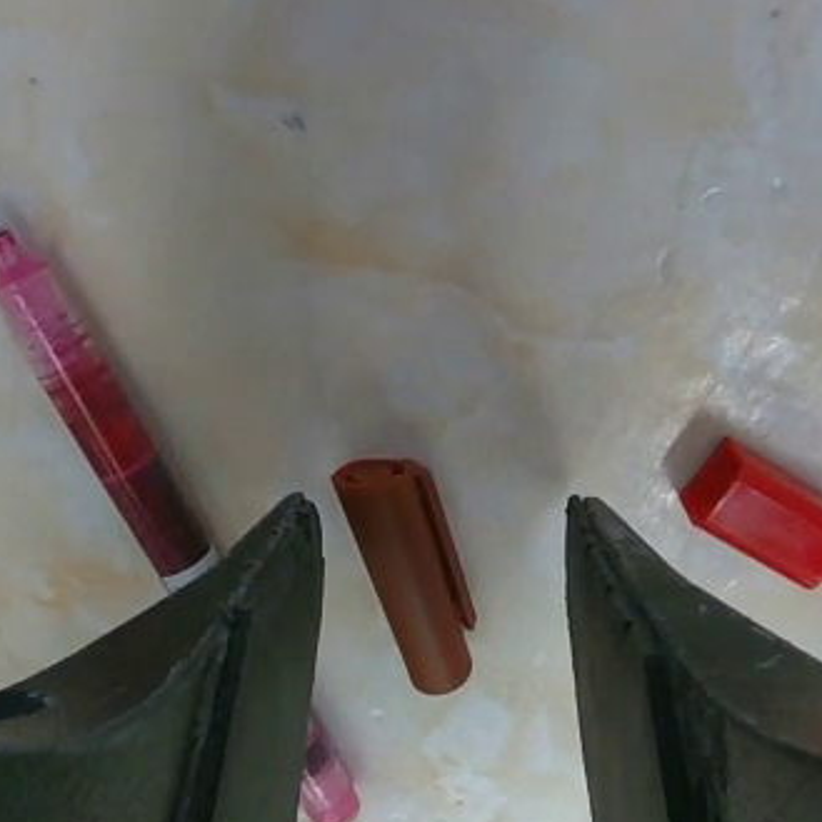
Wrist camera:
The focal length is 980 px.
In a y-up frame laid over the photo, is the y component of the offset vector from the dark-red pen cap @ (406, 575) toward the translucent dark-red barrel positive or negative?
positive
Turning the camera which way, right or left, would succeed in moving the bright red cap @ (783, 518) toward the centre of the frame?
right
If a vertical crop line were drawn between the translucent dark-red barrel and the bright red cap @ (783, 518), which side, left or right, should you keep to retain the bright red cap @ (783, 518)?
right
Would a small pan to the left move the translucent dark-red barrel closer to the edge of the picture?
no
